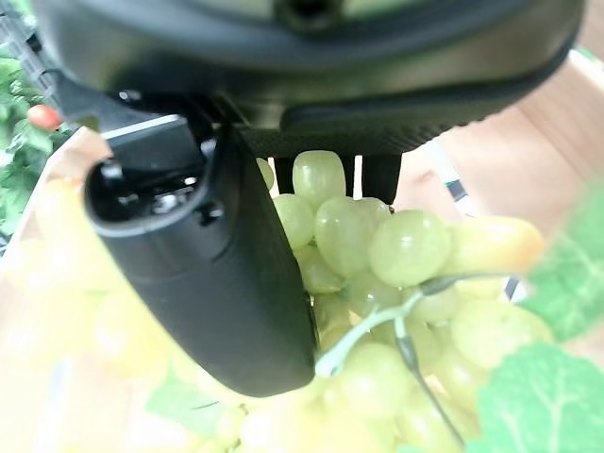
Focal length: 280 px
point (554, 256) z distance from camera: 9.4 cm.
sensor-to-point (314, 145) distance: 9.4 cm.
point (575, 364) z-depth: 7.9 cm.
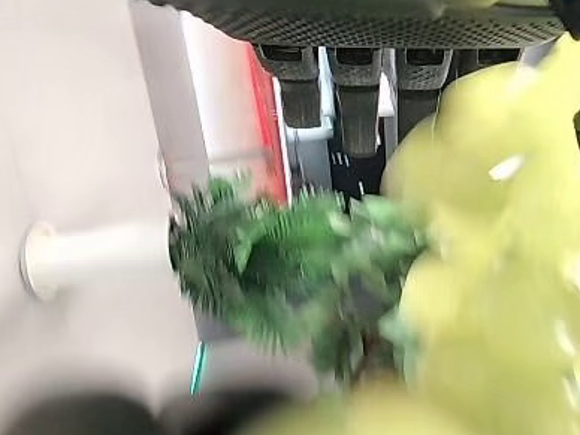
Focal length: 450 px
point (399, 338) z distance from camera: 11.9 cm.
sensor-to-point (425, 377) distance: 11.1 cm.
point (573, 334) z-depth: 9.4 cm.
